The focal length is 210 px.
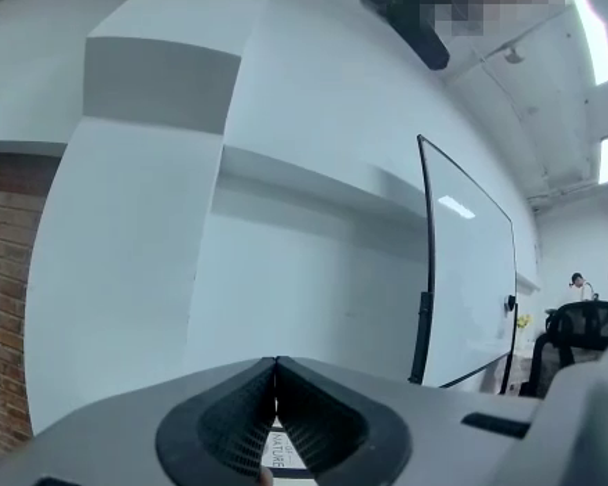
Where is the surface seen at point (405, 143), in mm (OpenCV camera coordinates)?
(488, -476, 927)

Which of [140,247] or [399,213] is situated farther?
[399,213]

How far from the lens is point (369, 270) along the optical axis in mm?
868

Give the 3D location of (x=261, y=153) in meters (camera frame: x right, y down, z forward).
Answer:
(-0.117, -0.258, 0.564)

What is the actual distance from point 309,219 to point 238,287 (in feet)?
1.153

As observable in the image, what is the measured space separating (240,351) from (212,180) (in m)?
0.511

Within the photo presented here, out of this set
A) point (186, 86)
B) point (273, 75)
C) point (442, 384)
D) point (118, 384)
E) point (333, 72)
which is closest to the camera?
point (118, 384)

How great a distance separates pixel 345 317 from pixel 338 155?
595mm

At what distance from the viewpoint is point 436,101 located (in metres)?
1.329

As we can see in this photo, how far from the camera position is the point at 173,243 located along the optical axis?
394 mm

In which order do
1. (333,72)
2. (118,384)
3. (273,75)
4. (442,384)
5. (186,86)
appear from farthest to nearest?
(333,72), (273,75), (442,384), (186,86), (118,384)

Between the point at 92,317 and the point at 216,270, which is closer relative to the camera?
the point at 92,317

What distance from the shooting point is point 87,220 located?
314 mm

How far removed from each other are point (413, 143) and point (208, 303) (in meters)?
1.156

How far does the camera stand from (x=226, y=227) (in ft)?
2.067

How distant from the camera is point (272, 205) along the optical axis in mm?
713

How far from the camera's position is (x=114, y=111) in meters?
0.349

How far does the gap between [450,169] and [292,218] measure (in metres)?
0.698

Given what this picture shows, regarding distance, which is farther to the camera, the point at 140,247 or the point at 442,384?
the point at 442,384

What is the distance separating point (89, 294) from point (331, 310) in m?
0.736

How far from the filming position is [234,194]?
25.91 inches

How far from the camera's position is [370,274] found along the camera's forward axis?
0.868 meters

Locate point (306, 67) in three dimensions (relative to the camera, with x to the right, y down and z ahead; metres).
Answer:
(0.032, -0.734, 0.742)
